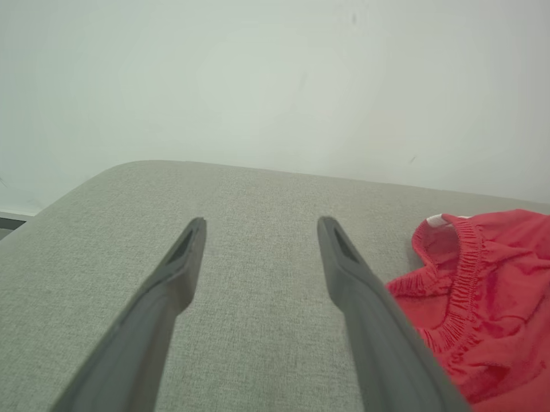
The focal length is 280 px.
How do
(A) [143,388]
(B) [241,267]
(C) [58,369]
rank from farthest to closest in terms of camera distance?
(B) [241,267] > (C) [58,369] > (A) [143,388]

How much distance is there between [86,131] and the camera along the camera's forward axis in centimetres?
62.1

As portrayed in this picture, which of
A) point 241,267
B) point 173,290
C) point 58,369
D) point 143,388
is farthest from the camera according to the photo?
point 241,267

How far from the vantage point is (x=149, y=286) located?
7.3 cm

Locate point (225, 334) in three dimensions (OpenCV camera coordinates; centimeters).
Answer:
(-3.6, 9.5, 19.8)

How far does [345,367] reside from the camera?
18.7cm

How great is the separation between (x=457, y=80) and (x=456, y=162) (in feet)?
0.546

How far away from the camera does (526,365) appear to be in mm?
188

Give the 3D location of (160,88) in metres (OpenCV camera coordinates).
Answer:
(-0.238, -0.245, 0.575)

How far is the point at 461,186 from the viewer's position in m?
0.639

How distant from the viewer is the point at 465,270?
23.5cm

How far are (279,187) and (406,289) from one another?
220mm

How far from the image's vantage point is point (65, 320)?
7.71 inches

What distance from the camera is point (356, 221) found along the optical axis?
13.17 inches

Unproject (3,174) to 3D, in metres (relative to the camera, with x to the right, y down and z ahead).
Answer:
(-0.721, -0.087, 0.681)

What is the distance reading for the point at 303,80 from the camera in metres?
0.559

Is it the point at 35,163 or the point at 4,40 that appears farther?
the point at 35,163

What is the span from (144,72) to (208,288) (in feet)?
1.713

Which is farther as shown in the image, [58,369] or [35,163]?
[35,163]

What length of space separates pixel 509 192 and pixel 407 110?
0.317 metres

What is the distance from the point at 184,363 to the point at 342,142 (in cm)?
53.6

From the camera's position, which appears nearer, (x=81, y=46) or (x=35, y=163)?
(x=81, y=46)

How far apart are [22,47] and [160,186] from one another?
50.6cm
